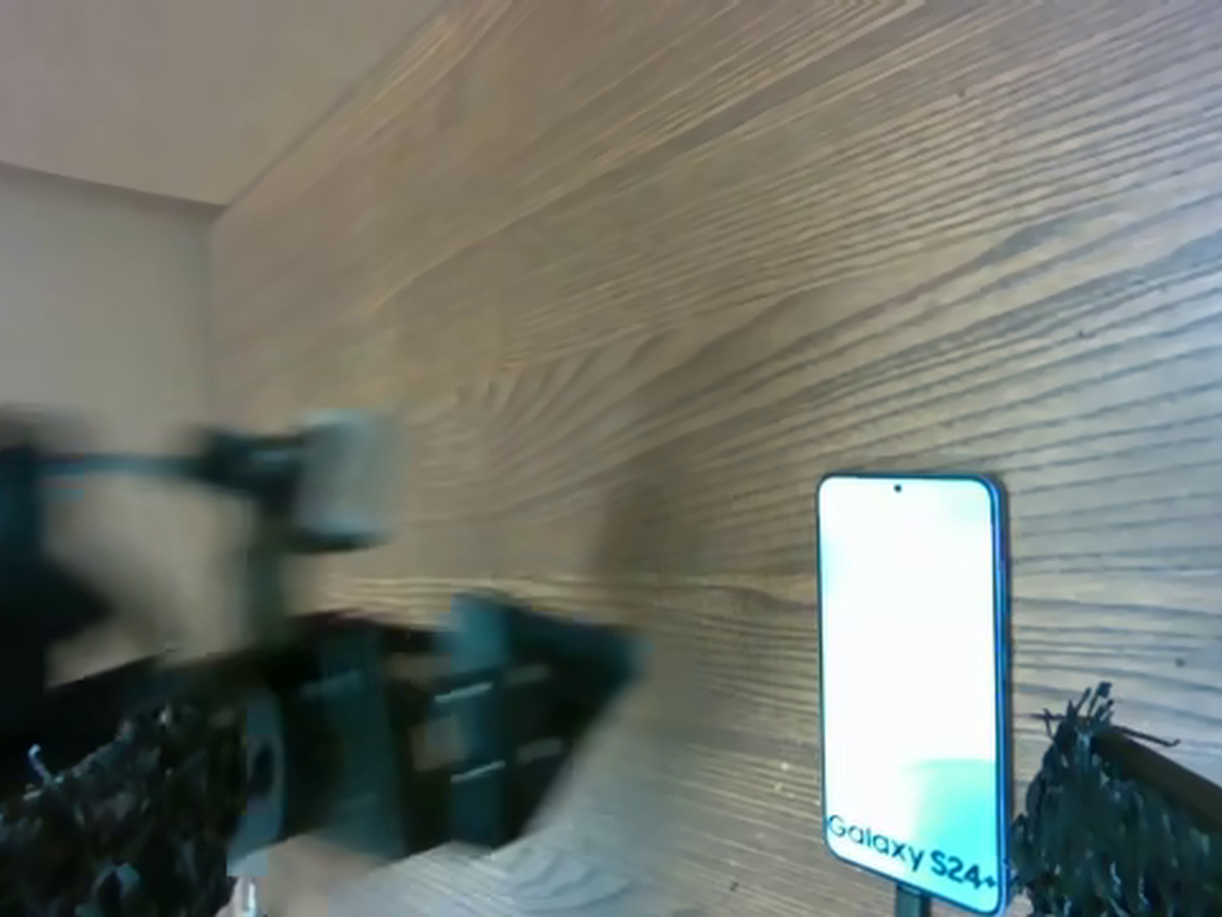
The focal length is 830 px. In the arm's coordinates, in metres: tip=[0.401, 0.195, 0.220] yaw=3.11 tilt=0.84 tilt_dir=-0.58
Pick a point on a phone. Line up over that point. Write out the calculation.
Phone: pixel (912, 526)
Spot straight below the gripper: (1152, 551)
Offset right in the image ~ -0.077 m
Offset up in the image ~ 0.003 m
Image right, in the arm's axes = (cos(yaw), sin(yaw)) = (cos(3.11), sin(3.11)) = (-1.000, 0.032)
Image up, in the arm's axes = (-sin(yaw), cos(yaw)) = (-0.032, -1.000)
Move = offset right * image right + offset up * image up = -0.077 * (-1.000, 0.032) + 0.003 * (-0.032, -1.000) = (0.077, -0.005) m
Goal = tip + move = (0.401, 0.195) + (0.077, -0.005) = (0.478, 0.190) m
Distance to move = sqrt(0.077**2 + (-0.005)**2) = 0.077 m
Lined up before the move (within 0.02 m)? 0.077 >= 0.02, so no
